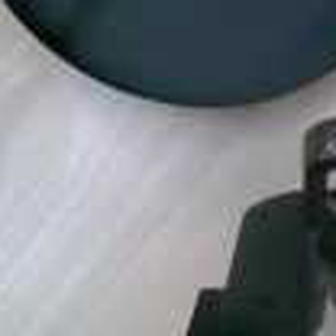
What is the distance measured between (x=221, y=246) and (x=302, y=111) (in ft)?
0.186

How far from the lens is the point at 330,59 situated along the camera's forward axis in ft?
0.793

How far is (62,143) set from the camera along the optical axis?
0.259 meters

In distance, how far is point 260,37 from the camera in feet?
0.815

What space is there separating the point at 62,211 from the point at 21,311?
0.039m

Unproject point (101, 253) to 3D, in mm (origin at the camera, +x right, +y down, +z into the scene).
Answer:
(-22, 31, 259)

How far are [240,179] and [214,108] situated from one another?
0.027 m

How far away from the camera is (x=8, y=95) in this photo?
0.260m

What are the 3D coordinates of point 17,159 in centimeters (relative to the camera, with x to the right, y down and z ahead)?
(-5.1, -0.2, 26.1)

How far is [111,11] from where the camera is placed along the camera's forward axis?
254 millimetres

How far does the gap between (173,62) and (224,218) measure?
0.189 ft

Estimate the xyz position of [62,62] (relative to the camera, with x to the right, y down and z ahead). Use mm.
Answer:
(-35, -36, 257)

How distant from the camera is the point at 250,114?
0.250 metres

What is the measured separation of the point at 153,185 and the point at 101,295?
44 millimetres

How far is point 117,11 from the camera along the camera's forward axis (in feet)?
0.833

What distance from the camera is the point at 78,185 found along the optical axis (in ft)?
0.849

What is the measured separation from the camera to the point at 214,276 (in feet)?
0.835
